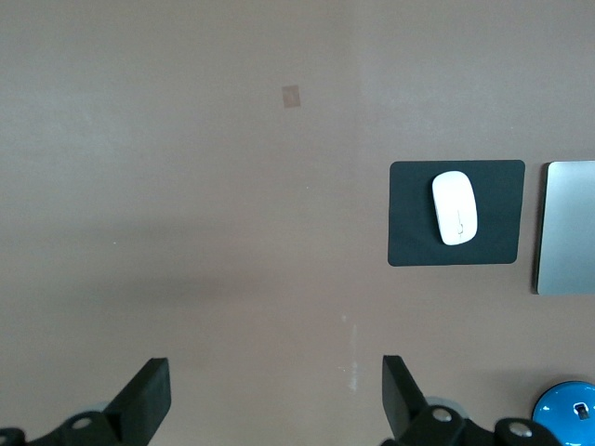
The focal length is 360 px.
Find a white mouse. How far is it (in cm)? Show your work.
Location: (451, 186)
Endpoints: (449, 171), (462, 242)
Apparent span = sqrt((462 - 449)^2 + (242 - 171)^2) = 72 px
Actual span: about 10.9 cm
Depth = focal length * actual span / apparent span = 360 * 10.9 / 72 = 54.5 cm
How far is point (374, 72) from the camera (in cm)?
50.6
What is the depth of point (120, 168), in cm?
52.6
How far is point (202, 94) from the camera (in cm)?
50.7
